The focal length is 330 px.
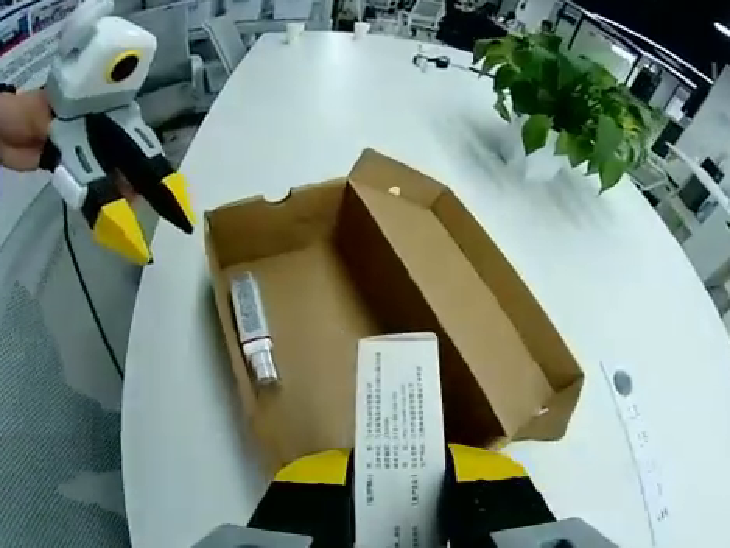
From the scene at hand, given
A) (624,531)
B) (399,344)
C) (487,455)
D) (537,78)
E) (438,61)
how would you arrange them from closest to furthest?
(487,455) → (399,344) → (624,531) → (537,78) → (438,61)

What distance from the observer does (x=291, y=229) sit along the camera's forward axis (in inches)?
13.94

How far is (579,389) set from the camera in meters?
0.24

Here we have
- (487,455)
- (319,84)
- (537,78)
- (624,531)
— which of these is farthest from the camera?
(319,84)

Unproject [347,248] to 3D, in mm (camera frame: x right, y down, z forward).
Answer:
(-20, -30, 377)

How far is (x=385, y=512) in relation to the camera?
7.4 centimetres

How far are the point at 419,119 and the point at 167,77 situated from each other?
66.34 inches

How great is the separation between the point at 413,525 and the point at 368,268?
0.28m

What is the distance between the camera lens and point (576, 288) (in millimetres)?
413

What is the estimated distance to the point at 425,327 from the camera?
261 mm

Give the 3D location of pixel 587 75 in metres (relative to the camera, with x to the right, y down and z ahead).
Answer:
(0.326, -0.321, 0.349)

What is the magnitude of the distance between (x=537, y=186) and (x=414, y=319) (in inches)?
18.68

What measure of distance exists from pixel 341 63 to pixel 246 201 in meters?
0.84

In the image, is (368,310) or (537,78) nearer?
(368,310)

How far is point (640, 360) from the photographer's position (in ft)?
1.14

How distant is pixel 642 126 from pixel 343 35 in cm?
133.0

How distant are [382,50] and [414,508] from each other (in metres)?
1.37

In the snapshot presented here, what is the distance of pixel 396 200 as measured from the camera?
0.38 m

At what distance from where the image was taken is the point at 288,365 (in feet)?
0.97

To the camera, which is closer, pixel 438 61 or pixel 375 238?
pixel 375 238

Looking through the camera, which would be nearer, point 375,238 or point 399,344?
point 399,344

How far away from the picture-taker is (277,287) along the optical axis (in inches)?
13.68

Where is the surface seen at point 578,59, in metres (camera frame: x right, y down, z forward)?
(0.314, -0.349, 0.349)
